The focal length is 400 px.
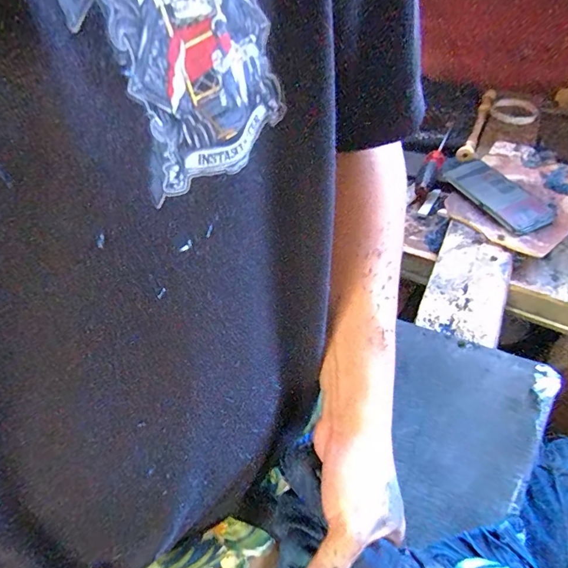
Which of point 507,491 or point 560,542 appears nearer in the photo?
point 507,491

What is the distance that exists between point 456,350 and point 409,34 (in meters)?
0.312

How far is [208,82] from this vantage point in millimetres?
146

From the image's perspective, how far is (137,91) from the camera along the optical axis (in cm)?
13.2

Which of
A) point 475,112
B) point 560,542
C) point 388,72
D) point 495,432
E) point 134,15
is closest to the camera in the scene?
point 134,15

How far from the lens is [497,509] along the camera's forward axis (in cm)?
31.8

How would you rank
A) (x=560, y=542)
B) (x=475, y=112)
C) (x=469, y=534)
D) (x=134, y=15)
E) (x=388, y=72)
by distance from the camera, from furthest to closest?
(x=475, y=112), (x=560, y=542), (x=469, y=534), (x=388, y=72), (x=134, y=15)

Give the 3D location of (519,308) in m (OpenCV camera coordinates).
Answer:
(0.353, 0.038, 0.583)

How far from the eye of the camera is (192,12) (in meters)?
0.134

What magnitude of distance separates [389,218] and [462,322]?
0.225 m

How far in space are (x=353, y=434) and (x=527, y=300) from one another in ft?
1.332

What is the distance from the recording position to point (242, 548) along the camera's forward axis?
1.387 feet

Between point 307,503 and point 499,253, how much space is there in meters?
0.412

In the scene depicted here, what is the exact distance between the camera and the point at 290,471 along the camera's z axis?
1.064 ft

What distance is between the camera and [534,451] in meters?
0.345

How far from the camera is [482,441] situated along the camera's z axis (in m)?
0.354

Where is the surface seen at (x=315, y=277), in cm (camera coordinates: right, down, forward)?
(2.0, -0.3, 25.2)

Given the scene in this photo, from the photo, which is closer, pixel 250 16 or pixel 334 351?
pixel 250 16

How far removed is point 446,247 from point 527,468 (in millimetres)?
307

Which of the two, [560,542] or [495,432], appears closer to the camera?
[495,432]

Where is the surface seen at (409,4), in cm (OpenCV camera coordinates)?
(6.6, -14.6, 21.6)

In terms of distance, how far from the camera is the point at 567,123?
2.656 ft

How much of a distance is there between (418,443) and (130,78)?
1.175ft
